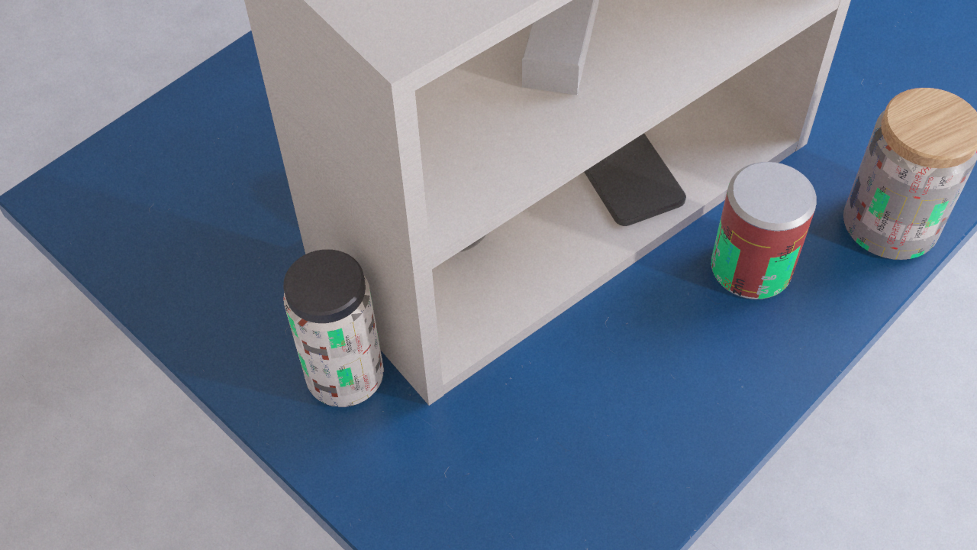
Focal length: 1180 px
Would a ruler show the can as wider than 100 mm? Nope.
From end to end, how long is the can, in mm? 125 mm.
What's the grasp width for the jar located at 333,327, in mm? 64 mm.
